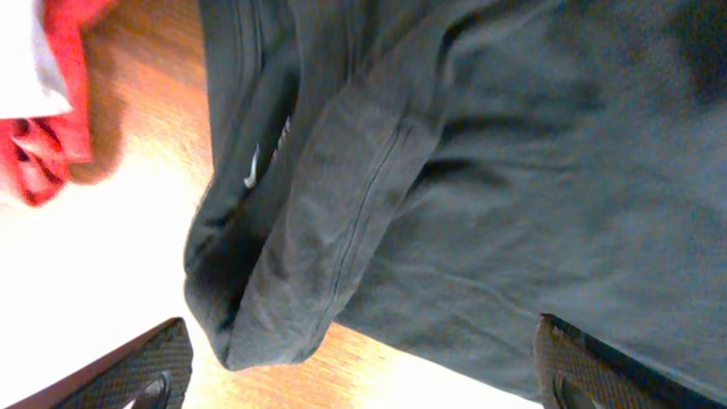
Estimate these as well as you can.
[INFO] the white cloth at (34, 91) side relative to gripper (left/right): left
[INFO] the navy garment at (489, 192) horizontal side vs hand: right
[INFO] the navy garment offset from the gripper tips along pointing direction: 8 centimetres
[INFO] the red cloth at (43, 142) L/R of the jaws: left
[INFO] Aim at the red cloth at (43, 142) image vertical direction: up
